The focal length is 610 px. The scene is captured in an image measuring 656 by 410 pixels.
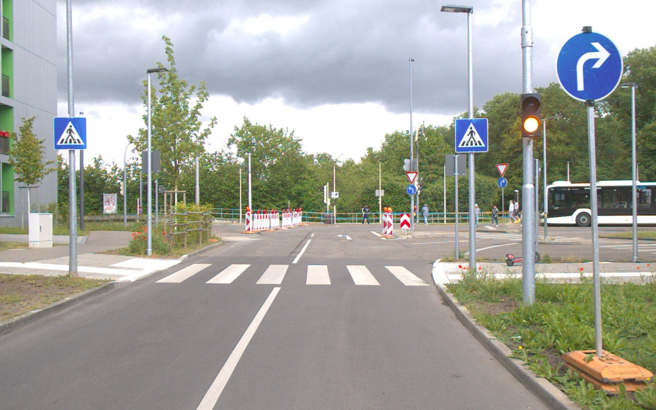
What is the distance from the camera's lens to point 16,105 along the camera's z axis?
32014 mm

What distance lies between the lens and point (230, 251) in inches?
841

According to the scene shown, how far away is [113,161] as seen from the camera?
229ft

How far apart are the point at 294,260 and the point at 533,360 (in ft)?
38.9

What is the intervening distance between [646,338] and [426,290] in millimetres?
5248

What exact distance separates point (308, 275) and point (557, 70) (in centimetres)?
930

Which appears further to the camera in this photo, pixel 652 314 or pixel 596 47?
pixel 652 314

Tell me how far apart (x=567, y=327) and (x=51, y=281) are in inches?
336

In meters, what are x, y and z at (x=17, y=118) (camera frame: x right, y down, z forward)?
(-16.13, -4.29, 31.99)

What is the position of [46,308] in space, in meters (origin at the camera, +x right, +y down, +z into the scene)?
(-3.82, 1.35, 8.37)

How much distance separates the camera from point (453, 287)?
1102cm

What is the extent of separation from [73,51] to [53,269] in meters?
4.33

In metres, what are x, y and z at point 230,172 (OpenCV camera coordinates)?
(-11.41, -3.64, 72.21)

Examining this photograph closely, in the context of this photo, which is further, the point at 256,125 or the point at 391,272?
the point at 256,125

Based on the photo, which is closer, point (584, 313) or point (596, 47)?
point (596, 47)

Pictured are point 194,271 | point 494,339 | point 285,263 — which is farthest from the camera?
point 285,263

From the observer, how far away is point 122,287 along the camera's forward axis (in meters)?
11.4

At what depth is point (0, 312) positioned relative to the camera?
8088 millimetres

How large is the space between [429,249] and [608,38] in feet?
60.5

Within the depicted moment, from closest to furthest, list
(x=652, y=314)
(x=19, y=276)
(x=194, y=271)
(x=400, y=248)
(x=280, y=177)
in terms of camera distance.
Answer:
(x=652, y=314) → (x=19, y=276) → (x=194, y=271) → (x=400, y=248) → (x=280, y=177)

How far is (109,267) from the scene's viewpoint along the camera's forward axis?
14.0 m

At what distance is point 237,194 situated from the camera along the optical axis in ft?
221

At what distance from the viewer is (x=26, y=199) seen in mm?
27619
